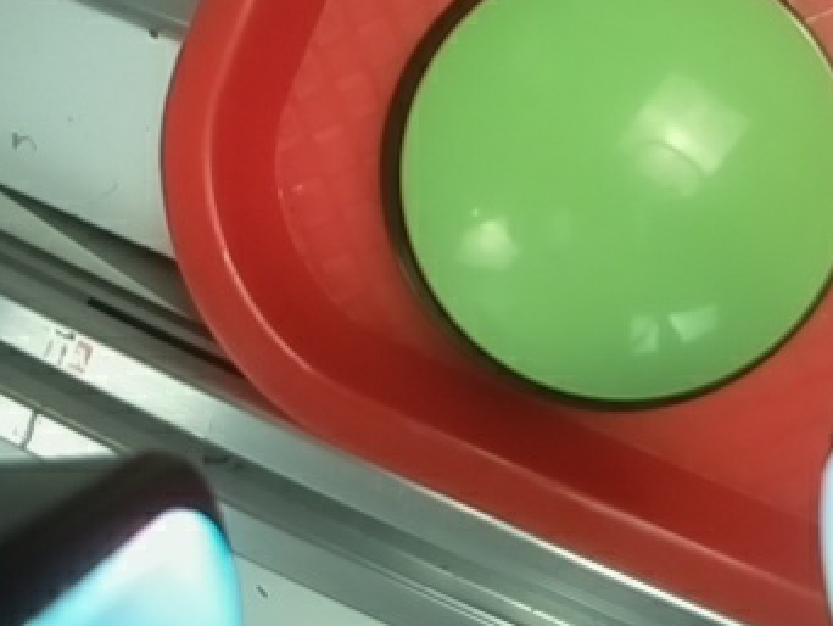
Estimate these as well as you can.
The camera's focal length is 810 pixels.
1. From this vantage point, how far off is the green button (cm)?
12.1 cm.
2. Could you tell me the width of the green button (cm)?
Looks like 7.3 cm.
